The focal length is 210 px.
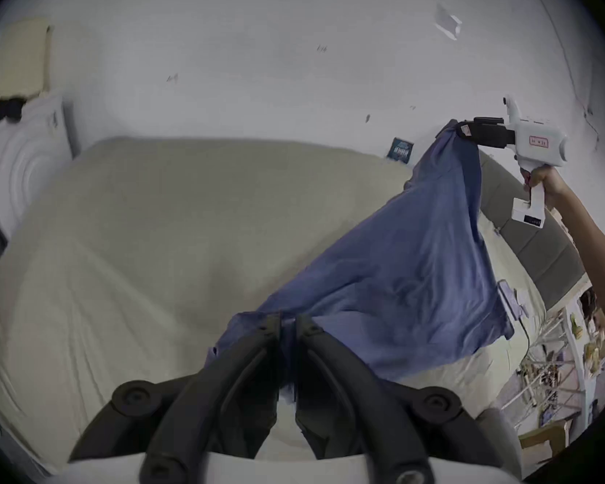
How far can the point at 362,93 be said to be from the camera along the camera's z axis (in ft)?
2.696

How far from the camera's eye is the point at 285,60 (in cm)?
65.0

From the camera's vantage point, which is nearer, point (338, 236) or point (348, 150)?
point (338, 236)

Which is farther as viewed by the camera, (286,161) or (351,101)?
(351,101)

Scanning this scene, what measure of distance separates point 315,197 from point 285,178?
11.9 cm

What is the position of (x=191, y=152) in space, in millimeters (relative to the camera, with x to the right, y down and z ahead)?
(-402, -321, 630)

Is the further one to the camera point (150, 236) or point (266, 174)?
point (266, 174)

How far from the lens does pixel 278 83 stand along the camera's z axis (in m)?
0.726

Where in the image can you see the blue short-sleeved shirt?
(407, 272)

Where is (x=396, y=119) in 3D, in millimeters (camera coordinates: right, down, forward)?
(539, -674, 954)

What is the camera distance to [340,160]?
0.847 meters

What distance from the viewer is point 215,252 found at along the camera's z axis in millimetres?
367

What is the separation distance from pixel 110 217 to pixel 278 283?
16.78 inches

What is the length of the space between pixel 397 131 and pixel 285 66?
28.30 inches

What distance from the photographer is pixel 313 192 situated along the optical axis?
1.949 feet

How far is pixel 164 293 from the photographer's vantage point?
0.933ft

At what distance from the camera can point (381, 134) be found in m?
1.010

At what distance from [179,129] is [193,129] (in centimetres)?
7.6
